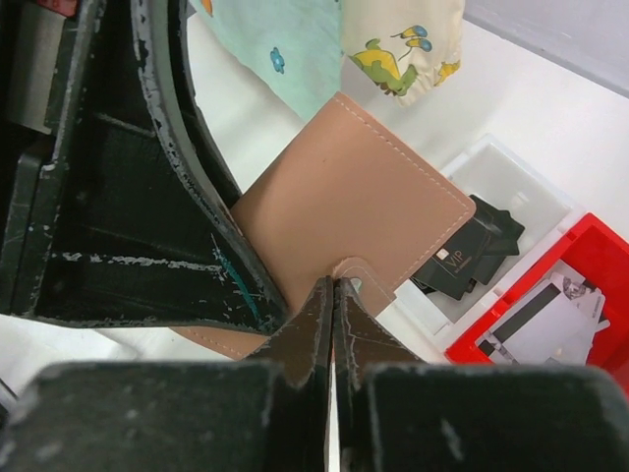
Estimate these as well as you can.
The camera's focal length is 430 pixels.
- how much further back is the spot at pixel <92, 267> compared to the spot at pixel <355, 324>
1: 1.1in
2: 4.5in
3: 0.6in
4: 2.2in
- 1
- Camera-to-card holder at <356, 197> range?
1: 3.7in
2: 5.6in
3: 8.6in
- 2
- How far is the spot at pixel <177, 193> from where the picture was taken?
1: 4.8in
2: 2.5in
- 1
